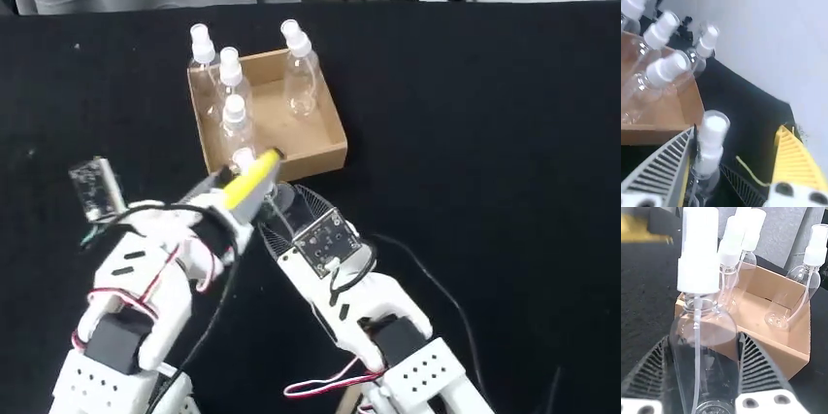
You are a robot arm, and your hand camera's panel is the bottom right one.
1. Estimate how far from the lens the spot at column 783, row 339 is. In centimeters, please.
29cm
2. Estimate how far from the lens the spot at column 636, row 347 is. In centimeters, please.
22cm
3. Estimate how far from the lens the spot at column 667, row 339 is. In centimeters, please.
12cm
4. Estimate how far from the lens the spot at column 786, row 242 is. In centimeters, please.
63cm
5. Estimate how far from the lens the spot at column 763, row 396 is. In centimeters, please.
8cm
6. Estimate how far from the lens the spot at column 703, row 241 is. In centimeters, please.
9cm
